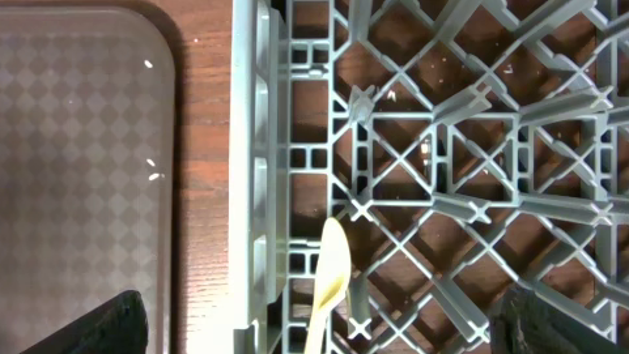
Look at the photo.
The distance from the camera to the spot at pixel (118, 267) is 29.5 centimetres.
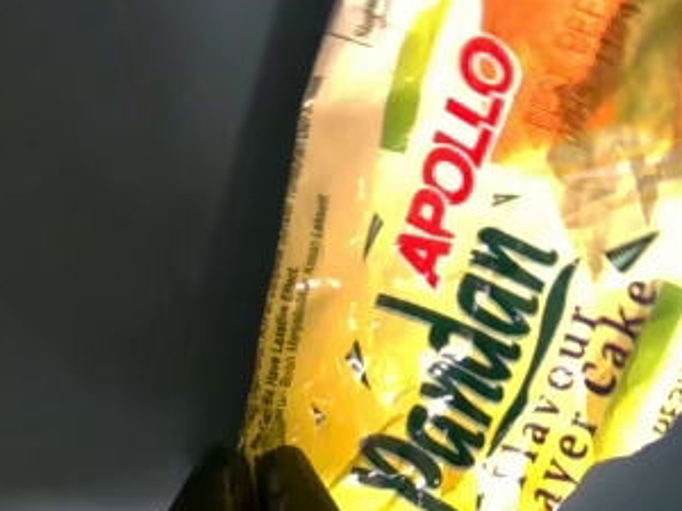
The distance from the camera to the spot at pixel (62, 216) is 10.1 centimetres.
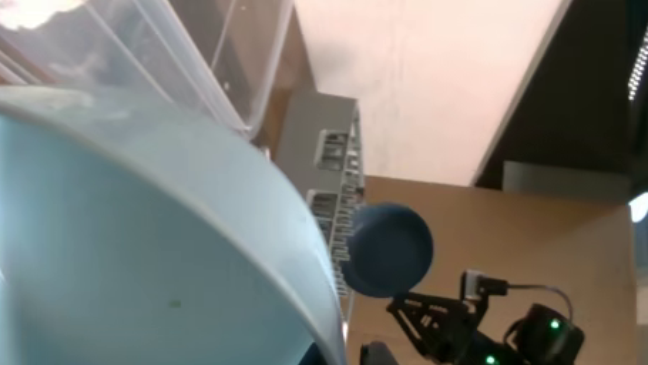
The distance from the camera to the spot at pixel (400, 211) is 96.1 centimetres.
